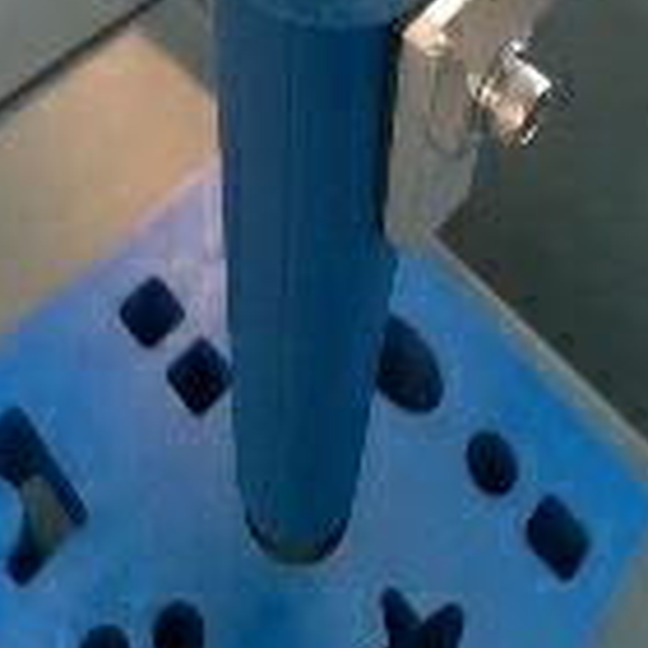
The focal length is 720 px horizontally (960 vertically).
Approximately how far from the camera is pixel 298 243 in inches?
5.48

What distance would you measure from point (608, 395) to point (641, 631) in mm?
90

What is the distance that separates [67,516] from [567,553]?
0.711 feet

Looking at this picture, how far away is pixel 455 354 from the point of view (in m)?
0.327

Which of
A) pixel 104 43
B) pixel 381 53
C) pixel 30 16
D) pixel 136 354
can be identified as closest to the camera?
pixel 381 53

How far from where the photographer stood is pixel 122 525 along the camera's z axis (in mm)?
275

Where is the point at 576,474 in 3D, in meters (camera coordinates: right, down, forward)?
(0.106, 0.047, 0.310)

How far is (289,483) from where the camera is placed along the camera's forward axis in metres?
0.201

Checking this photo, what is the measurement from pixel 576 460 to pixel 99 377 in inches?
7.96

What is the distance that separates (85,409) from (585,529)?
0.675 ft

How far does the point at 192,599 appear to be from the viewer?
0.267m

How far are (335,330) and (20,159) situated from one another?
0.307 m

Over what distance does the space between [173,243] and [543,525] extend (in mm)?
188

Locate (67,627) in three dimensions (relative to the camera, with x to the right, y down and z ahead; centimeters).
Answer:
(-9.1, 8.0, 25.7)

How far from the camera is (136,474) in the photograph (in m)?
0.284

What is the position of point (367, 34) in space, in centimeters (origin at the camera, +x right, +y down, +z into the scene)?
(0.7, -3.3, 10.6)

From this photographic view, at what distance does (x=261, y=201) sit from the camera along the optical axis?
0.446ft

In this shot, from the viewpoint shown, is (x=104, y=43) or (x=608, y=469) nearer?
(x=608, y=469)

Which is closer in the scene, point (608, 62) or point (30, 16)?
point (608, 62)

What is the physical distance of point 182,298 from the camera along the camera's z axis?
12.58 inches

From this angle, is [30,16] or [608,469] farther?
[30,16]

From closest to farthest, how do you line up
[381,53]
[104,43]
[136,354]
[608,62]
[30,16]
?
[381,53] < [136,354] < [608,62] < [30,16] < [104,43]

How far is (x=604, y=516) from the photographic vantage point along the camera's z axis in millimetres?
303
